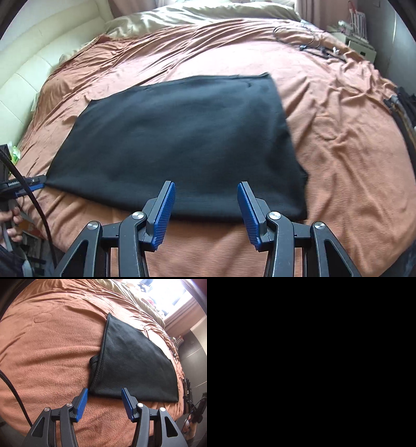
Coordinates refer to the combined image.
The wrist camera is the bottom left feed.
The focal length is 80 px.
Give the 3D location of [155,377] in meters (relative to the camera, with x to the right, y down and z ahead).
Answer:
(0.166, 0.031, 0.213)

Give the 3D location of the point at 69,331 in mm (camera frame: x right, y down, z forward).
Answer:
(-79, -83, 153)

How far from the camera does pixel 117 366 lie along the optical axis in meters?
0.164

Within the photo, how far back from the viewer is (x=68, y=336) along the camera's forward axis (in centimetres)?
14.8

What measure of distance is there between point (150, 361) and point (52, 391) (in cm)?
27.8

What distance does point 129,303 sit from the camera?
471 mm

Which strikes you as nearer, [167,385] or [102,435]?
[102,435]

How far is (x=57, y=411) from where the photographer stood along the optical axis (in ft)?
0.214

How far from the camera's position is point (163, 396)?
0.202 meters

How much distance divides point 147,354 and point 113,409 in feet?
0.699

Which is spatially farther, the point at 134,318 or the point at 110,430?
the point at 134,318

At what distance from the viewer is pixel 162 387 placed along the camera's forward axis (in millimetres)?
217

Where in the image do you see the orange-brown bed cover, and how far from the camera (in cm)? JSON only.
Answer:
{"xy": [51, 351], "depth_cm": 11.5}

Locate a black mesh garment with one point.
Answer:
(130, 361)

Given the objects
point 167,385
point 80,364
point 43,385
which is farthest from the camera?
point 167,385

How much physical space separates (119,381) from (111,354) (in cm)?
5.9

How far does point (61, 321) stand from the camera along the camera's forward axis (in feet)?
0.502

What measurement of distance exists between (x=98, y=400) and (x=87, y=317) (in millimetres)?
225

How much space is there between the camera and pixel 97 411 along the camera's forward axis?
116 millimetres
